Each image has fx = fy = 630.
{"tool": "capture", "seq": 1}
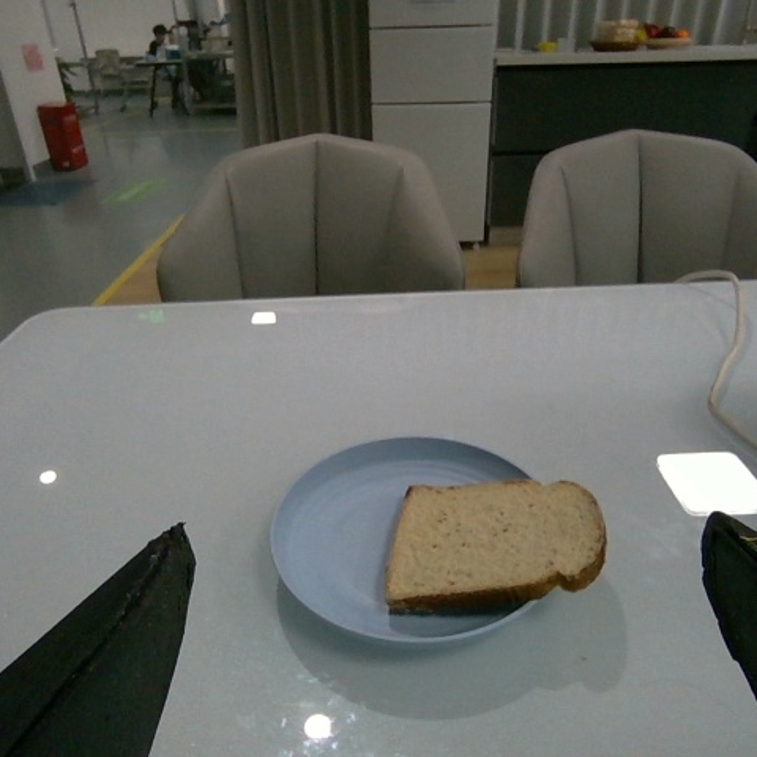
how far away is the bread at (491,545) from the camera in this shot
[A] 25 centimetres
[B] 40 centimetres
B
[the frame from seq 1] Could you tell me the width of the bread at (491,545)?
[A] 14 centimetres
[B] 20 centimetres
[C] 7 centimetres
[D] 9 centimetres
A
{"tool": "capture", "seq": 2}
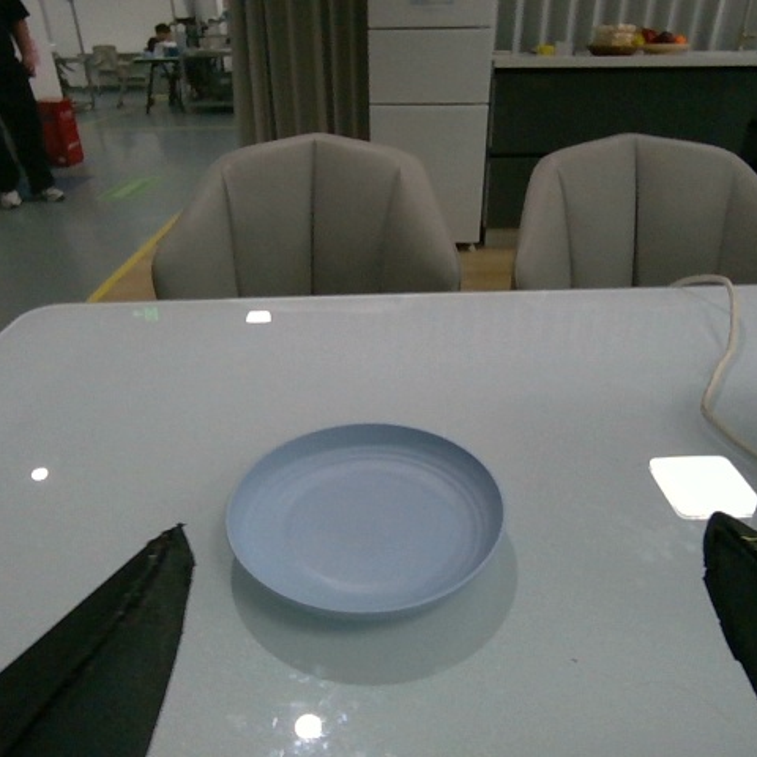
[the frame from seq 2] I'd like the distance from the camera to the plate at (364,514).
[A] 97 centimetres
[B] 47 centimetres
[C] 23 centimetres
B
